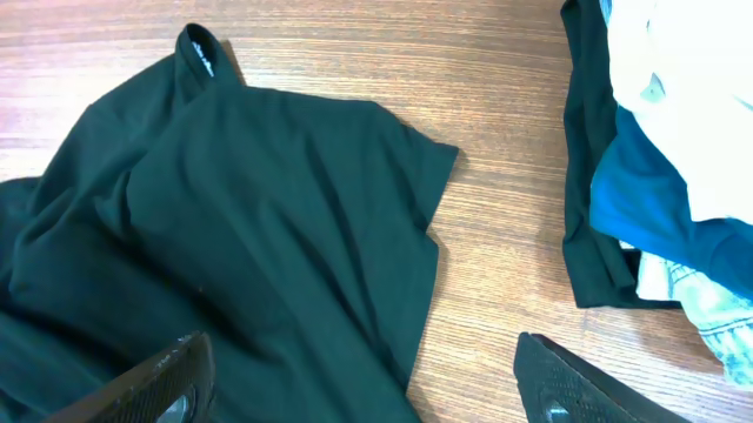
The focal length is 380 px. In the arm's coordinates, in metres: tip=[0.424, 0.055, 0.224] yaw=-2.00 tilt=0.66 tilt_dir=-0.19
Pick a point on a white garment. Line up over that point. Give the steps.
White garment: pixel (680, 40)
Where the gripper would land: (425, 309)
Gap right in the picture ≈ 0.141 m
Gap up in the picture ≈ 0.139 m
Picture right, in the arm's axes = (cos(yaw), sin(yaw)) = (cos(-2.00), sin(-2.00)) = (-0.416, -0.909)
Picture up, in the arm's axes = (-sin(yaw), cos(yaw)) = (0.909, -0.416)
Move = gap right * picture right + gap up * picture up = 0.141 * (-0.416, -0.909) + 0.139 * (0.909, -0.416) = (0.068, -0.186) m
Target = tip + move = (0.424, 0.055) + (0.068, -0.186) = (0.492, -0.131) m
Distance to move = sqrt(0.068^2 + (-0.186)^2) = 0.198 m
Lined up before moving (within 0.02 m)? 0.198 >= 0.02, so no
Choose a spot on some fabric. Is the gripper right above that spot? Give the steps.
Fabric: pixel (220, 216)
Where the gripper would land: (425, 309)
Gap right in the picture ≈ -0.195 m
Gap up in the picture ≈ 0.085 m
Picture right, in the arm's axes = (cos(yaw), sin(yaw)) = (cos(-2.00), sin(-2.00)) = (-0.416, -0.909)
Picture up, in the arm's axes = (-sin(yaw), cos(yaw)) = (0.909, -0.416)
Move = gap right * picture right + gap up * picture up = -0.195 * (-0.416, -0.909) + 0.085 * (0.909, -0.416) = (0.158, 0.142) m
Target = tip + move = (0.424, 0.055) + (0.158, 0.142) = (0.582, 0.197) m
Distance to move = sqrt(0.158^2 + 0.142^2) = 0.212 m
Lined up (within 0.02 m)? 0.212 >= 0.02, so no
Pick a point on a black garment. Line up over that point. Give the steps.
Black garment: pixel (602, 266)
Where the gripper would land: (425, 309)
Gap right in the picture ≈ 0.128 m
Gap up in the picture ≈ 0.032 m
Picture right, in the arm's axes = (cos(yaw), sin(yaw)) = (cos(-2.00), sin(-2.00)) = (-0.416, -0.909)
Picture up, in the arm's axes = (-sin(yaw), cos(yaw)) = (0.909, -0.416)
Move = gap right * picture right + gap up * picture up = 0.128 * (-0.416, -0.909) + 0.032 * (0.909, -0.416) = (-0.024, -0.130) m
Target = tip + move = (0.424, 0.055) + (-0.024, -0.130) = (0.400, -0.075) m
Distance to move = sqrt((-0.024)^2 + (-0.130)^2) = 0.132 m
Lined up before moving (within 0.02 m)? 0.132 >= 0.02, so no
